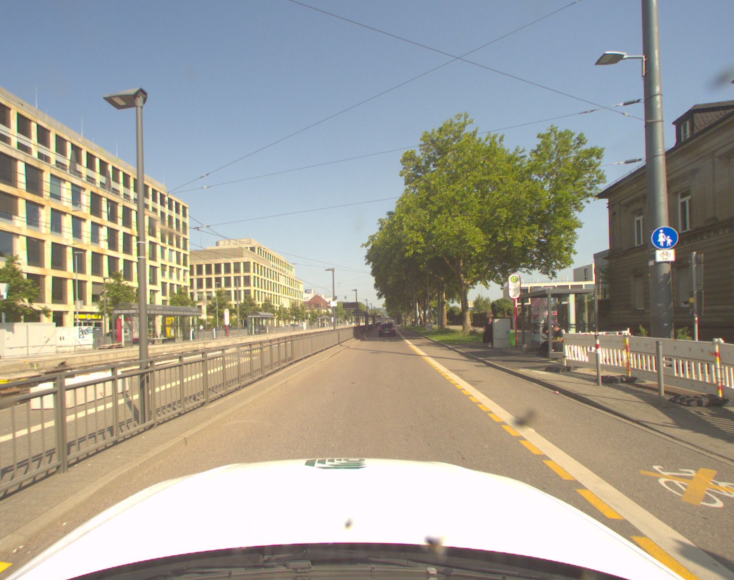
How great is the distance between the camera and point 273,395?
745cm

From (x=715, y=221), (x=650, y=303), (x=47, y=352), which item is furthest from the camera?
(x=650, y=303)

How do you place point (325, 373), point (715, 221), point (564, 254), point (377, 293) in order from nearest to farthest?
point (325, 373) → point (715, 221) → point (564, 254) → point (377, 293)

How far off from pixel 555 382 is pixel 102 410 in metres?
9.69

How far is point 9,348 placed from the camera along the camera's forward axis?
15953 mm

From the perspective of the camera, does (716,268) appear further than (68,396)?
Yes

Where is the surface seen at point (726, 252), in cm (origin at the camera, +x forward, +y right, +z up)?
(1835, 1589, 156)

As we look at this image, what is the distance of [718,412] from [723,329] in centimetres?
1602

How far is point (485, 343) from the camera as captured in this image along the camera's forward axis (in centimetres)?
2071

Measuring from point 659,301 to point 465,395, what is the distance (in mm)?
20559

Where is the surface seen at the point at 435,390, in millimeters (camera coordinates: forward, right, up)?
(8327, 1501, -2252)

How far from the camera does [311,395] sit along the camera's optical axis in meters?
7.53

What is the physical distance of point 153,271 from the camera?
54747 mm

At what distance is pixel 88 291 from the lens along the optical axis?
41459 millimetres

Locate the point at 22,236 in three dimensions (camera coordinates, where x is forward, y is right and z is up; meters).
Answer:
(33.84, -34.53, 5.40)

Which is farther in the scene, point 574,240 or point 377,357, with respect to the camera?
point 574,240

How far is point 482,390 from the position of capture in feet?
27.7

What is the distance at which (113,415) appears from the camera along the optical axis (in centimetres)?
387

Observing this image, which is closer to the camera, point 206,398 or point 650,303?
point 206,398

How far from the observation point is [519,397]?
7.70 meters

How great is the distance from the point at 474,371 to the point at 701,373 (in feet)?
18.0

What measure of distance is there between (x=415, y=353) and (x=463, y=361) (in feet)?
13.3

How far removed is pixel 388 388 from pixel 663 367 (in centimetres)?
559
